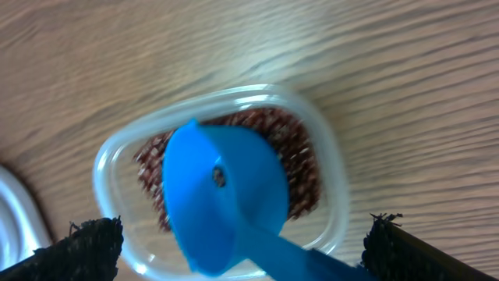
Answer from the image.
(1) What's the camera depth reading for the bowl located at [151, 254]?
Solution: Roughly 26.5cm
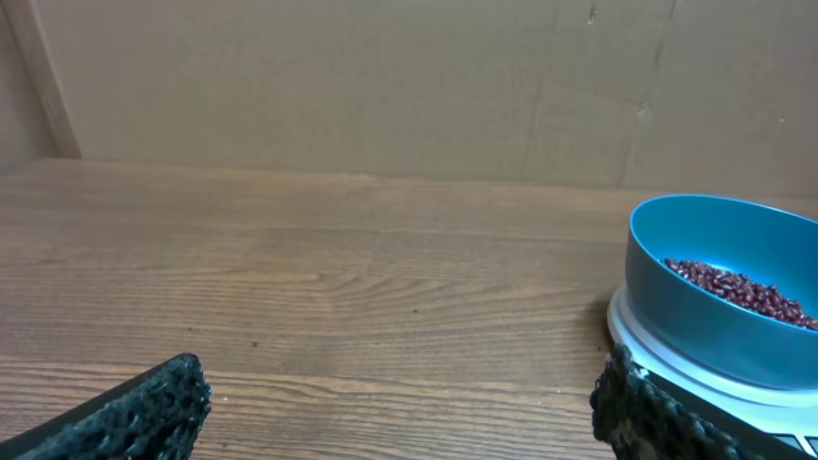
(2) What's the camera depth reading for the scale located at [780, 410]?
Solution: Roughly 25.7cm
